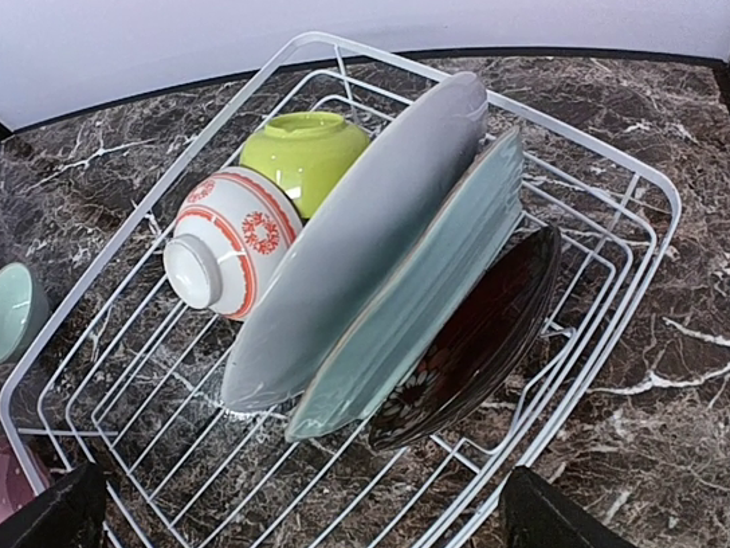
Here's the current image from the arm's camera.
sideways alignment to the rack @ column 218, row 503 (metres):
0.07 left
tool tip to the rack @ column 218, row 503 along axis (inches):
6
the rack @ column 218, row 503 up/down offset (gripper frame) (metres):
0.23 down
